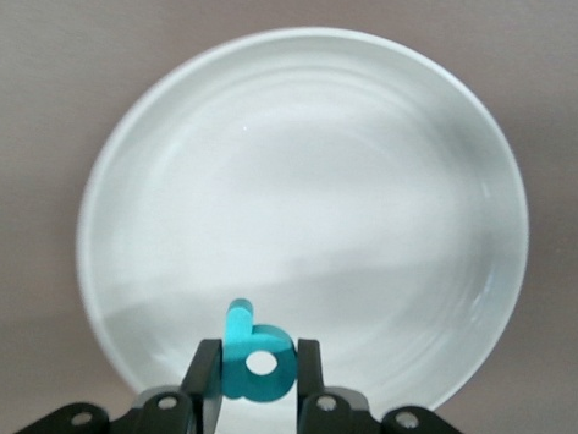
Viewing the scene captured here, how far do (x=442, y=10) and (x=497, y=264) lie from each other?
0.396ft

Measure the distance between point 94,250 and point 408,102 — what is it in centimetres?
14.9

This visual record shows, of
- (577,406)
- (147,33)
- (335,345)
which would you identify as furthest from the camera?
(577,406)

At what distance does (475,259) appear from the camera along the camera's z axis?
0.228 meters

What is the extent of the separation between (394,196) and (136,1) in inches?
5.68

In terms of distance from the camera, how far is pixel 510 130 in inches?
8.86

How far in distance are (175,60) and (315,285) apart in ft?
0.407

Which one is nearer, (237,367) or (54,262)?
(237,367)

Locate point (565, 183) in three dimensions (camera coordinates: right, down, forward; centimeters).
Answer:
(13.9, -1.7, 23.4)

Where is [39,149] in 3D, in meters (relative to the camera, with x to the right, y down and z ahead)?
(-0.113, -0.031, 0.213)

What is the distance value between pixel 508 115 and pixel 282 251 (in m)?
0.126

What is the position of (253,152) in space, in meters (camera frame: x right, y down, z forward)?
(-0.016, -0.030, 0.214)

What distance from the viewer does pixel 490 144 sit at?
0.204 meters

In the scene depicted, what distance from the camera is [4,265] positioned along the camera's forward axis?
22.6 cm

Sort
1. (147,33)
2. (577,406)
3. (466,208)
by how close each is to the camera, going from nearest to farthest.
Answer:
(147,33)
(466,208)
(577,406)

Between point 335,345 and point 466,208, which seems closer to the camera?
point 466,208

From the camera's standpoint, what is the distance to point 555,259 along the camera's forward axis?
24.5 centimetres

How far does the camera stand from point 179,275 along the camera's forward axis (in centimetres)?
22.7

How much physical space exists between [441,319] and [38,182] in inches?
8.05

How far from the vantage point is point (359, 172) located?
8.69 inches

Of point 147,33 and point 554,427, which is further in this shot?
point 554,427

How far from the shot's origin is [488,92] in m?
0.219

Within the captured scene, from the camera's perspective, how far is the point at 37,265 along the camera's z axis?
0.227 m
